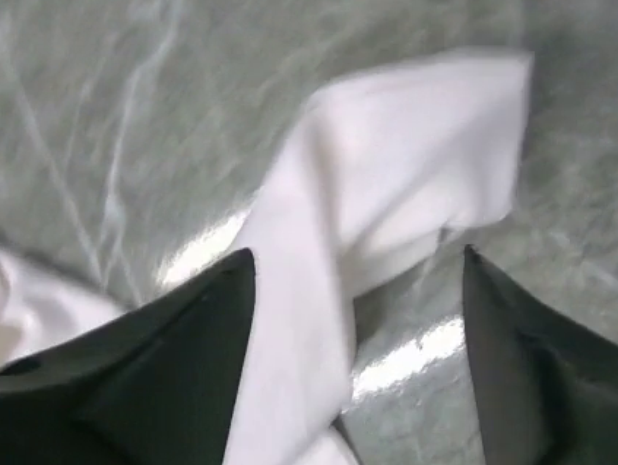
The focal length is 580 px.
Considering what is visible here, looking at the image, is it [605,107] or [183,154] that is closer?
[605,107]

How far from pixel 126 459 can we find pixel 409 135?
0.557 ft

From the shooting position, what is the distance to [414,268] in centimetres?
28.9

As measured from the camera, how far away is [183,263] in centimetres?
33.3

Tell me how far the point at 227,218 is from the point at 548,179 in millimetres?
168

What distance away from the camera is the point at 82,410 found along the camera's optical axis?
68 mm

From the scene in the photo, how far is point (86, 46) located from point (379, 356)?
0.230 m

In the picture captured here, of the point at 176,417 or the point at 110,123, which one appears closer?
the point at 176,417

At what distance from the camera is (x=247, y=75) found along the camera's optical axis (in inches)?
11.56

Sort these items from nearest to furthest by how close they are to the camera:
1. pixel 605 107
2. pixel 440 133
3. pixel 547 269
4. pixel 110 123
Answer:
pixel 440 133 → pixel 605 107 → pixel 547 269 → pixel 110 123

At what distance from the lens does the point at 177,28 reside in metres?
0.300

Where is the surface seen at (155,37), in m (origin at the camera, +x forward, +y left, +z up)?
(0.306, 0.080, 0.103)

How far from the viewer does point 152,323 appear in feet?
0.327

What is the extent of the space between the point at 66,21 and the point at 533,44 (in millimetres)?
247

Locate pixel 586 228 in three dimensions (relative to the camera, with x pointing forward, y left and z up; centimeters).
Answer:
(25.7, -13.0, 0.1)

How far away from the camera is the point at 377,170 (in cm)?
23.0

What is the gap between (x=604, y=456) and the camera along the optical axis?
5.3cm

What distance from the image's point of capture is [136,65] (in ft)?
1.027

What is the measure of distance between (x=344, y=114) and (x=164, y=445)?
16.0 cm

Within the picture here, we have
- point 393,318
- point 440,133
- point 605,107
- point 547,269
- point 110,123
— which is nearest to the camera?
point 440,133

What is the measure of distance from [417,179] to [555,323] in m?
0.141

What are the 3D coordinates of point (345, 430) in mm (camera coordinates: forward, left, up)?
(326, -21, -110)

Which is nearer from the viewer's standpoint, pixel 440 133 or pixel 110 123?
pixel 440 133
